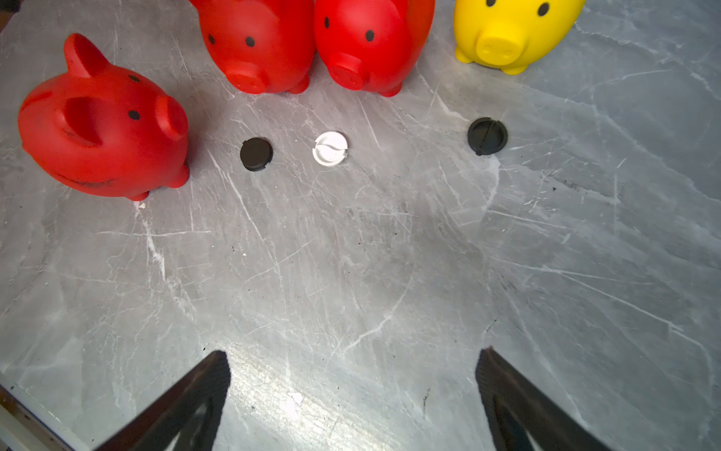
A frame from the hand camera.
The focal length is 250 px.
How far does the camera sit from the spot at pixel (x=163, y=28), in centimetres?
Approx. 34.1 cm

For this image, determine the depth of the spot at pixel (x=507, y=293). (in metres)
Approx. 0.212 m

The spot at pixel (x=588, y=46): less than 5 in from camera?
No

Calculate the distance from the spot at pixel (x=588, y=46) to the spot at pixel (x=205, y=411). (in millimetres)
Approx. 400 mm

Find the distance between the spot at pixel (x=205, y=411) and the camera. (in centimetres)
Approx. 8.2 cm

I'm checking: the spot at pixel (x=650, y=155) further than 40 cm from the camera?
No

